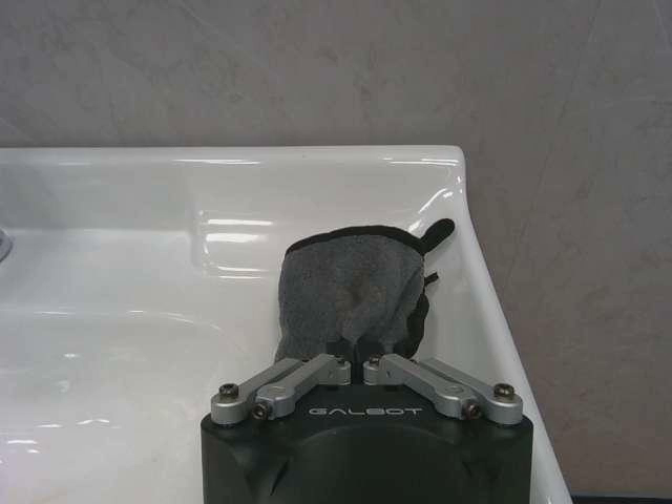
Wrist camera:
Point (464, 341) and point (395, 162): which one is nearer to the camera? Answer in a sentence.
Point (464, 341) is in front.
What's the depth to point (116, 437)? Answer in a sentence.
I'd say 24.5 centimetres.
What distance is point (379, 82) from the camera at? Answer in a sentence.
The camera is 30.9 centimetres from point (379, 82).
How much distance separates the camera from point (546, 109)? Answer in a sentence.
Point (546, 109) sits about 32.0 centimetres away.
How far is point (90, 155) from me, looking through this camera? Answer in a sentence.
Point (90, 155) sits about 33.1 centimetres away.
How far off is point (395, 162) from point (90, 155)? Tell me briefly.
Close to 24.6 centimetres.
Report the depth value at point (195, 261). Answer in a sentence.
The camera is 32.9 centimetres from point (195, 261).
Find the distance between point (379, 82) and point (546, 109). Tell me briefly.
Estimated: 13.4 centimetres.
